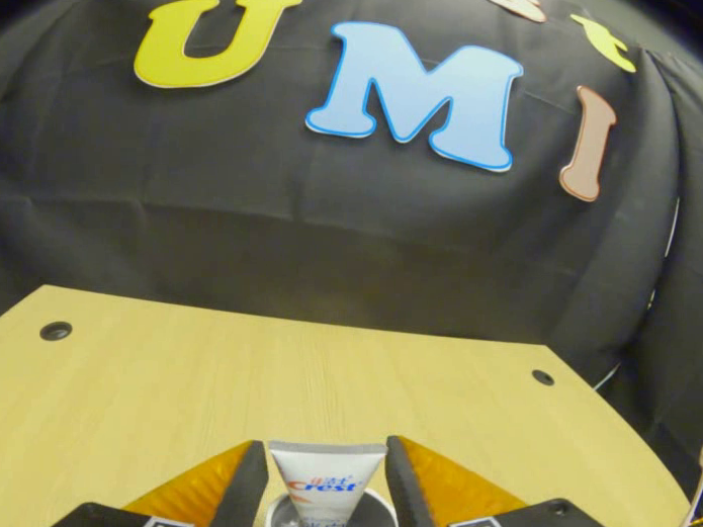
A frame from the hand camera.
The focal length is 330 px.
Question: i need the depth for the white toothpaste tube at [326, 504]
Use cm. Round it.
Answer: Approx. 10 centimeters

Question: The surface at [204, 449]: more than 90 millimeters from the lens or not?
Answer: Yes

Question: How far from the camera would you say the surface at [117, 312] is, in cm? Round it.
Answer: Approx. 44 centimeters

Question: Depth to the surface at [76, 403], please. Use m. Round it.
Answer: Approx. 0.22 meters

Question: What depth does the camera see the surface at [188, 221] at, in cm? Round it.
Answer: Approx. 52 centimeters

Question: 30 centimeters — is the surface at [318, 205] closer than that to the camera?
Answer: No

